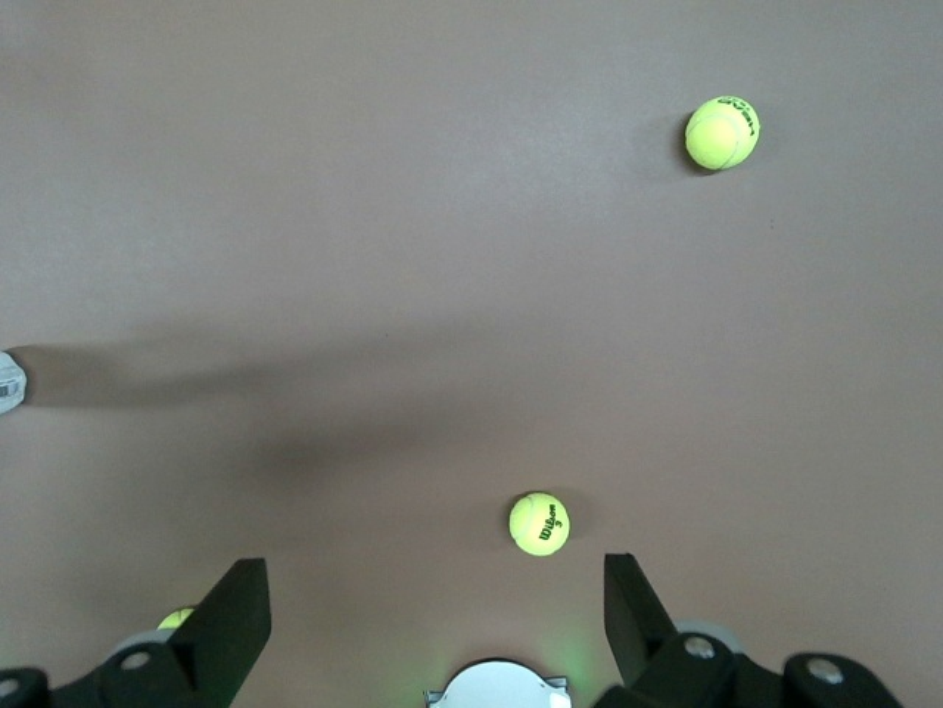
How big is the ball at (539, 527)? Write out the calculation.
Physical size ≈ 6.9 cm
Edges: (539, 493), (539, 556)
Size in the image = 556 - 493 = 63 px
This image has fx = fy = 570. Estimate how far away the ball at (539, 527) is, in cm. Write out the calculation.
Depth = focal length × physical size / size in the image = 570 × 6.9 / 63 = 62.4 cm
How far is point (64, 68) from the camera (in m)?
0.588
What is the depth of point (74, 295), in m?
0.641
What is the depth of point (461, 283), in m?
0.626
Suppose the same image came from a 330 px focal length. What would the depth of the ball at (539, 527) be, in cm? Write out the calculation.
Depth = focal length × physical size / size in the image = 330 × 6.9 / 63 = 36.1 cm
